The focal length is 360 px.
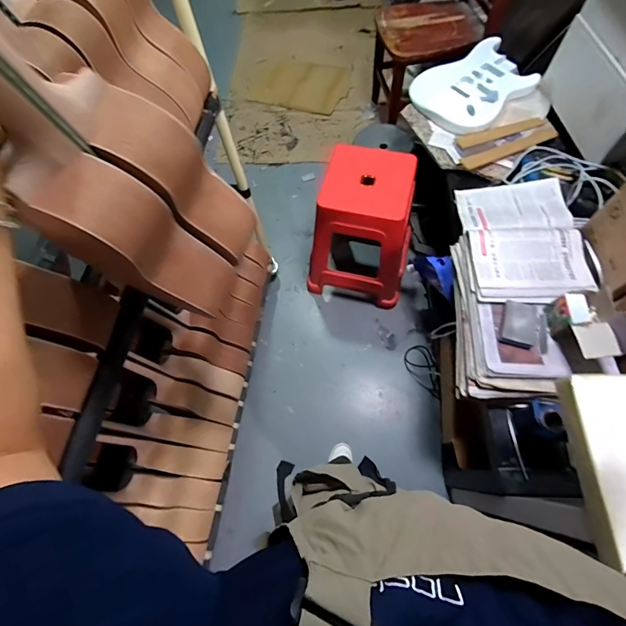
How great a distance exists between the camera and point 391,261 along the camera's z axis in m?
1.211

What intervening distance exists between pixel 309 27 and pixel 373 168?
173.1cm

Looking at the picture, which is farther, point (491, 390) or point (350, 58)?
point (350, 58)

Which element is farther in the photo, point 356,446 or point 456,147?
point 356,446

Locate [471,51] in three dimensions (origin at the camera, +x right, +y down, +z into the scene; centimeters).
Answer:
(58.7, -97.0, 133.7)

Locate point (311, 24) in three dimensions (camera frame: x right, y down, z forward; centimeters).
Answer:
(-1.1, -178.8, 222.8)

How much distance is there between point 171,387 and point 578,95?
143.2cm

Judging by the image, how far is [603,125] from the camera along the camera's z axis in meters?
1.016

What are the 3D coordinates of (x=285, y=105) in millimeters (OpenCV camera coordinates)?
(-146, -1108, 1918)

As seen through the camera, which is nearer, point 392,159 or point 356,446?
point 392,159

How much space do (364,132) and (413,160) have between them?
505mm

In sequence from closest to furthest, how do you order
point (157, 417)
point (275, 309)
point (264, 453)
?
point (157, 417)
point (264, 453)
point (275, 309)

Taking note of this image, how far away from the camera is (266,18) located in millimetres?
2286

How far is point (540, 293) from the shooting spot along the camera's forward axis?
0.850 metres

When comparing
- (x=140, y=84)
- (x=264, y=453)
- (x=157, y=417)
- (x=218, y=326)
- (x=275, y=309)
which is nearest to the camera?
(x=140, y=84)

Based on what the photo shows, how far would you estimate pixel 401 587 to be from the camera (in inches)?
6.69

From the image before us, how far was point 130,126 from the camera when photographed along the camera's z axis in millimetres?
321

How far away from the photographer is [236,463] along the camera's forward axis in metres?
1.258

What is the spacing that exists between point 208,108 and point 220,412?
79.7 centimetres

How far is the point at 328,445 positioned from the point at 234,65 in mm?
2242

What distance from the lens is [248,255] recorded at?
1.215 meters

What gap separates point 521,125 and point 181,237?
1193 mm

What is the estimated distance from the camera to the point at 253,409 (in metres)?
1.317
